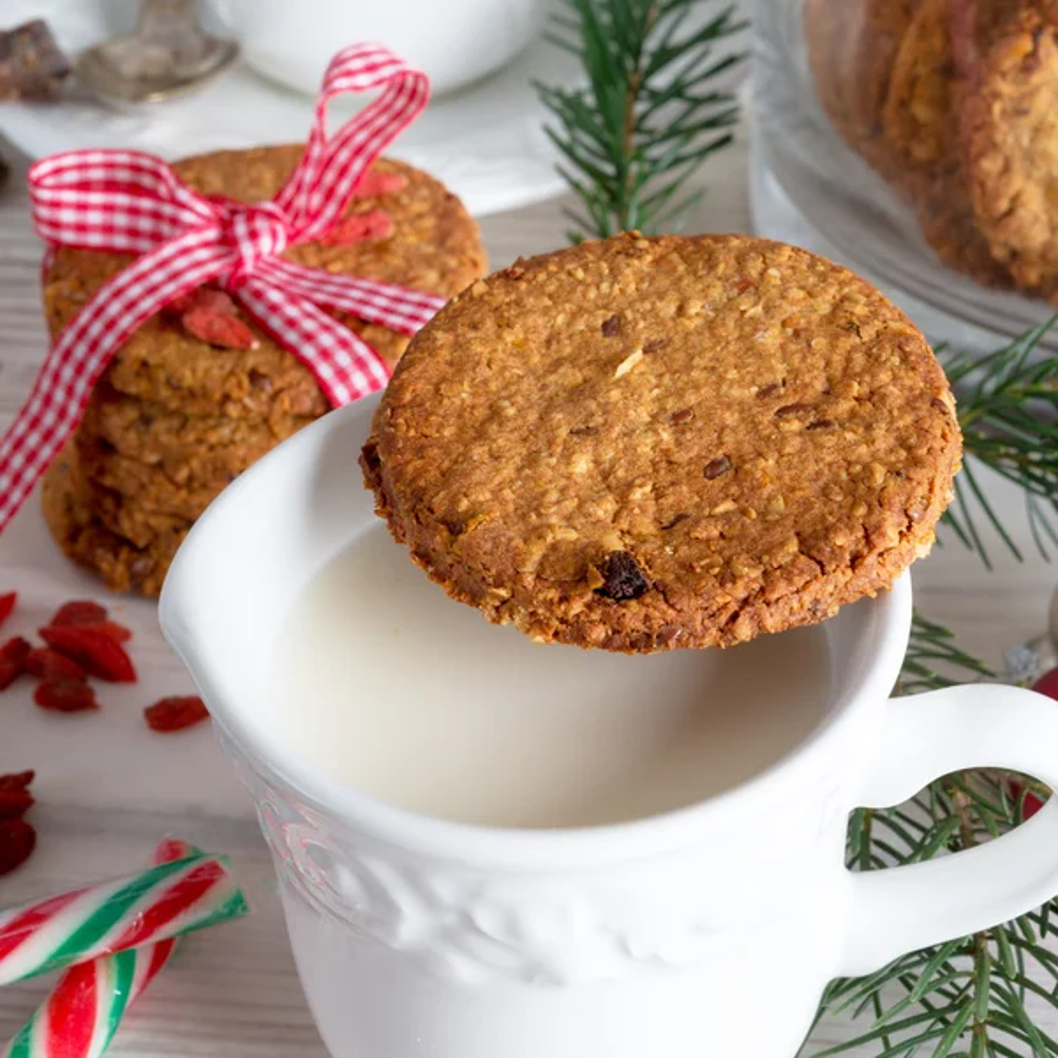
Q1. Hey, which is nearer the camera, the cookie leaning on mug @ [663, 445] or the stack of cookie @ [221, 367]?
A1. The cookie leaning on mug

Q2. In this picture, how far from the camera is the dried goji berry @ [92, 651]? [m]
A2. 0.411 metres

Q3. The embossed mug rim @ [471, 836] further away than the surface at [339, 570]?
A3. Nope

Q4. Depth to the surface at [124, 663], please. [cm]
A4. 41.0 centimetres

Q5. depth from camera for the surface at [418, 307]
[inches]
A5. 16.0 inches

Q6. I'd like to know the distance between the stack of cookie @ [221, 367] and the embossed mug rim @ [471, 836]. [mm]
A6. 142 millimetres

